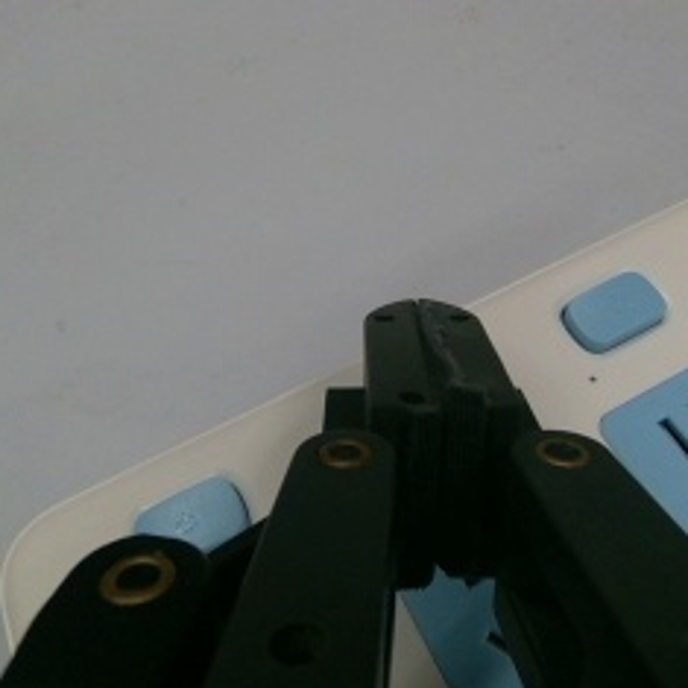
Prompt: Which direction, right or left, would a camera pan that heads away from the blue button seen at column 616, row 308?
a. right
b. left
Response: b

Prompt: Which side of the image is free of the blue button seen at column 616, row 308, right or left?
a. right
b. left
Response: b

